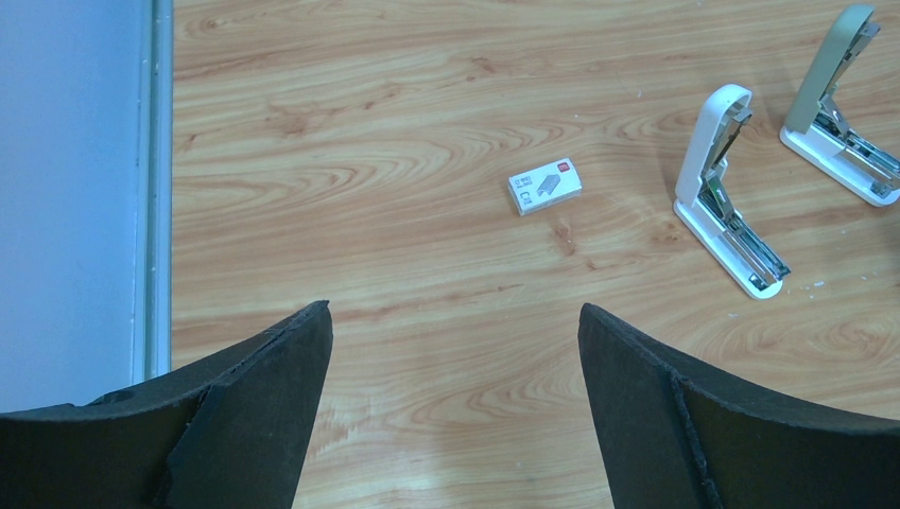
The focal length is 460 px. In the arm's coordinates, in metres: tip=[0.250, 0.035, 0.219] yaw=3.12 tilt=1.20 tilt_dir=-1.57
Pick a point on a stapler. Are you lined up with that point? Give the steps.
Stapler: at (751, 262)
Going straight down, the gripper lands at: (464, 367)
Offset right in the image ≈ 0.222 m
Offset up in the image ≈ 0.080 m
Image right, in the arm's axes = (cos(yaw), sin(yaw)) = (cos(3.12), sin(3.12)) = (-1.000, 0.022)
Image up, in the arm's axes = (-sin(yaw), cos(yaw)) = (-0.022, -1.000)
Move = offset right × image right + offset up × image up = 0.222 × (-1.000, 0.022) + 0.080 × (-0.022, -1.000) = (-0.224, -0.075) m
Goal = tip + move = (0.250, 0.035) + (-0.224, -0.075) = (0.026, -0.040) m
Length of the move = √((-0.224)² + (-0.075)²) = 0.236 m
Lined up (within 0.02 m)? 0.236 ≥ 0.02, so no
